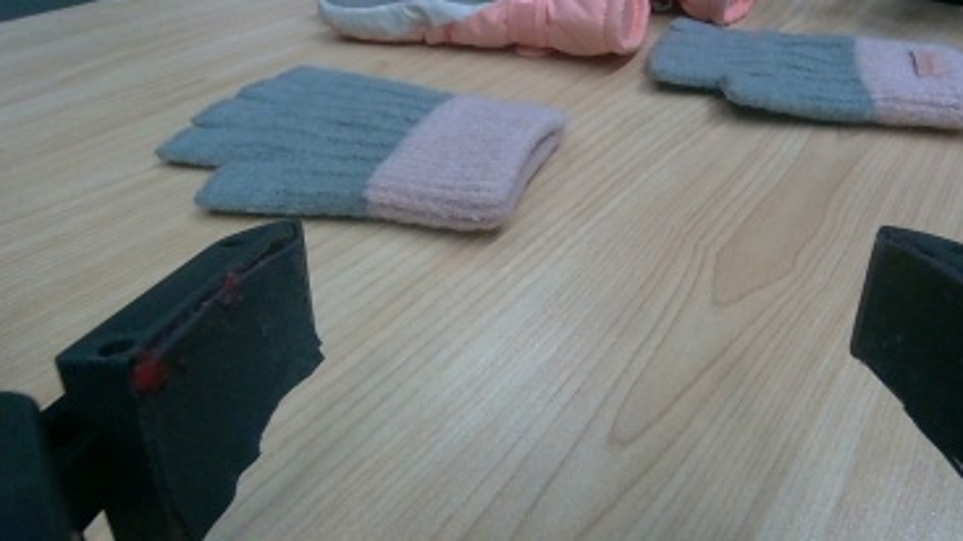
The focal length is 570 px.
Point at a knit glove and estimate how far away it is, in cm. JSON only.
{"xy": [331, 143], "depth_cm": 22.9}
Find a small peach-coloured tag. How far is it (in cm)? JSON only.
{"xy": [930, 66], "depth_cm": 27.4}
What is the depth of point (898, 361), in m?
0.083
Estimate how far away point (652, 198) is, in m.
0.218
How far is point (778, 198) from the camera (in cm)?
21.8
